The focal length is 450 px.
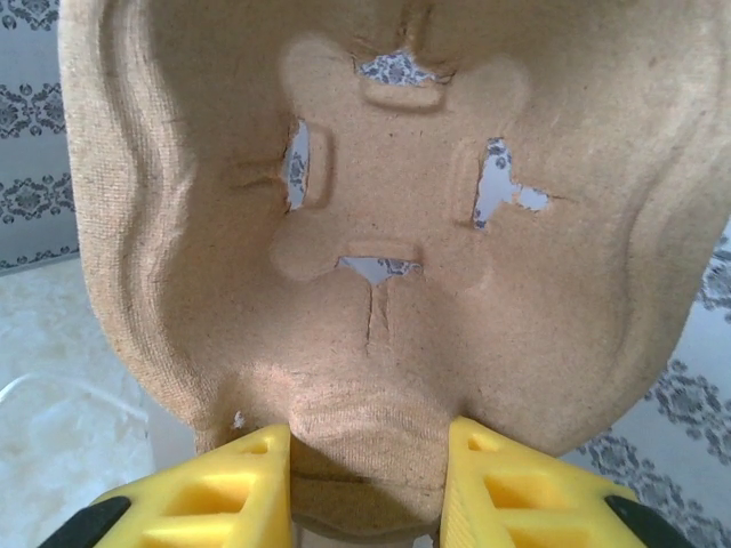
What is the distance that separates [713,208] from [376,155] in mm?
60

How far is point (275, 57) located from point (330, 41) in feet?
0.035

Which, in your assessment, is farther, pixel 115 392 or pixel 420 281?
pixel 115 392

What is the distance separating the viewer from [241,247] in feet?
0.295

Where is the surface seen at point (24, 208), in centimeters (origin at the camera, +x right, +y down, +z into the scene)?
(-50.3, -10.4, 65.5)

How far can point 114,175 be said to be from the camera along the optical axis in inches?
2.63

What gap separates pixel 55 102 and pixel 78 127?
26.91 inches

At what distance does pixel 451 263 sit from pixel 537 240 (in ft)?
0.065

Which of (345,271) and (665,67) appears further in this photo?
(345,271)

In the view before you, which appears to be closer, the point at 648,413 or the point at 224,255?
the point at 224,255

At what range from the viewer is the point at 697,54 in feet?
0.211

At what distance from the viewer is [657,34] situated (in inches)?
2.59

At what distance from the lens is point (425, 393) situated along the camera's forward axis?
86mm

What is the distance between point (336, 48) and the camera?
85 millimetres

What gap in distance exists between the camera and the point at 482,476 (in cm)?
6.9

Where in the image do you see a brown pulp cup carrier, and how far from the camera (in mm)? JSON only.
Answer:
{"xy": [377, 206], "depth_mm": 100}

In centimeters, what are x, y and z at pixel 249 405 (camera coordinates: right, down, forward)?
(-2.3, 2.5, 8.9)

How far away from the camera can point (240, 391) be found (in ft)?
0.288
